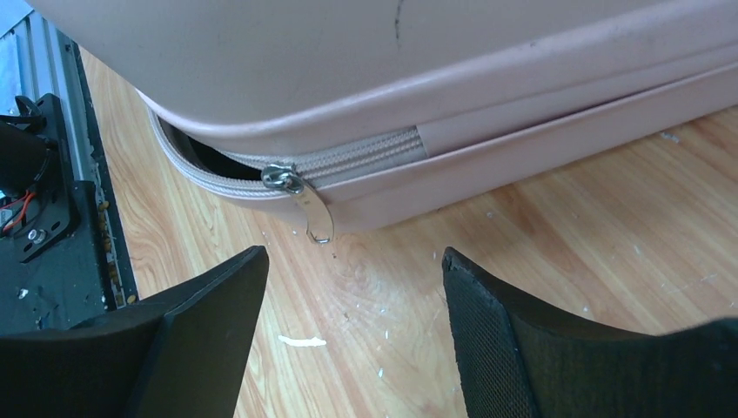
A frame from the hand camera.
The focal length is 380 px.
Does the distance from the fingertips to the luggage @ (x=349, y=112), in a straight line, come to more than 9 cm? no
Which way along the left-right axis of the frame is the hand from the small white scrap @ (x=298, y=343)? right
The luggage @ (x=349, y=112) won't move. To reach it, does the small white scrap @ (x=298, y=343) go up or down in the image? up
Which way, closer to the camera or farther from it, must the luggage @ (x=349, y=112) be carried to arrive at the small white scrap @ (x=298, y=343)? farther
